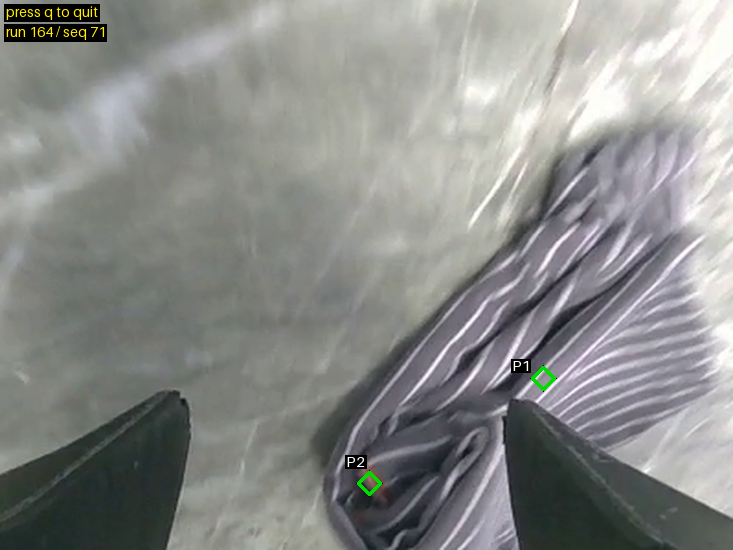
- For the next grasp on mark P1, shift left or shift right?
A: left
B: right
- B
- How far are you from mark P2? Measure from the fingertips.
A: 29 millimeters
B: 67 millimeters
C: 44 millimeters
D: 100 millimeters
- B
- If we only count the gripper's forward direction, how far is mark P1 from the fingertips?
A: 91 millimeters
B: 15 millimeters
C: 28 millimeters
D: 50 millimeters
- D
